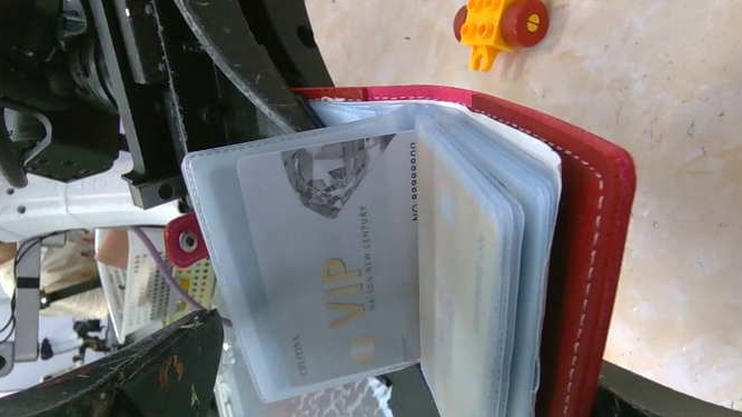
### how far to the red-and-yellow toy block from the fingertips
Measure in cm.
23.0 centimeters

